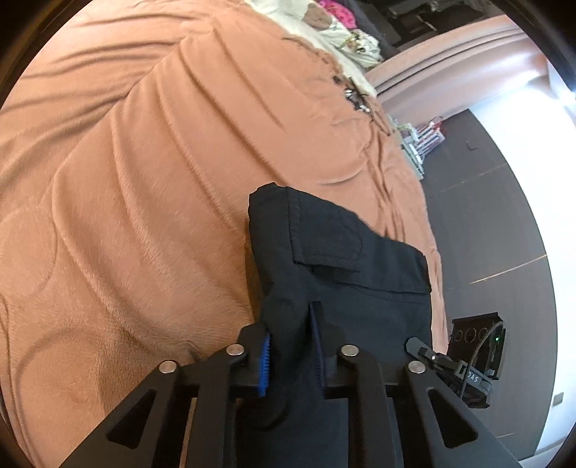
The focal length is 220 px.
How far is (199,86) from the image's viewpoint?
151mm

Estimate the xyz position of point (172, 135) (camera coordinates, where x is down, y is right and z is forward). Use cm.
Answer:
(-8.0, -8.2, 12.6)

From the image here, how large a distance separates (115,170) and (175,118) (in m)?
0.064

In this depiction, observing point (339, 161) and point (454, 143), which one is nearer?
point (339, 161)

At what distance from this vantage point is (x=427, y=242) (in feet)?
1.854

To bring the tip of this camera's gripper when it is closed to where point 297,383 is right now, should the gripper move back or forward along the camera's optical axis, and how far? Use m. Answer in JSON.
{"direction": "back", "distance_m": 0.021}

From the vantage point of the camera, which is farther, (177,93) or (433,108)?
(433,108)

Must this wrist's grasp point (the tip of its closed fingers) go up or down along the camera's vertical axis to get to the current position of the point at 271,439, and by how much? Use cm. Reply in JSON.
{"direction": "down", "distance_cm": 7.8}

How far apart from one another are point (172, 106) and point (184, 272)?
12.9cm

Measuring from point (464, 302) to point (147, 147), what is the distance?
5.116 ft

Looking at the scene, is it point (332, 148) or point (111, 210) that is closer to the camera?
point (111, 210)

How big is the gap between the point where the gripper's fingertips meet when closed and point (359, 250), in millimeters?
63

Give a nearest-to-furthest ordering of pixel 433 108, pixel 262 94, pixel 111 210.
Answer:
1. pixel 111 210
2. pixel 262 94
3. pixel 433 108

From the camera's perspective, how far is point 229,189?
0.494 ft

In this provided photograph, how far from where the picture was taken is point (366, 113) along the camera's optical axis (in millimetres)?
462

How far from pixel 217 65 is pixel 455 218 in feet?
5.123

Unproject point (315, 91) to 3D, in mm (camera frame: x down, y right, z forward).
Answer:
(-272, 46, 310)

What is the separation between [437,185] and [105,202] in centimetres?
174.8

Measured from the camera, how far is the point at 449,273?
1148 millimetres

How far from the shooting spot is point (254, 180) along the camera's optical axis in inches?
6.71

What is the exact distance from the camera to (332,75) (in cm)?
41.8

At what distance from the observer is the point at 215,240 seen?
13.3 centimetres

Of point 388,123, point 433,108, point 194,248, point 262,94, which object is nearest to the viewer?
point 194,248

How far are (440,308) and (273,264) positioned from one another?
0.626 meters

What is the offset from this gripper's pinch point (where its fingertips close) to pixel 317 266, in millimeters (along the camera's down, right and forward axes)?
(-25, 17, 1)

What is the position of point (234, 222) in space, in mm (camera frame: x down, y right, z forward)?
(-18, -36, 146)

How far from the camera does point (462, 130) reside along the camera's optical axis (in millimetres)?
1139
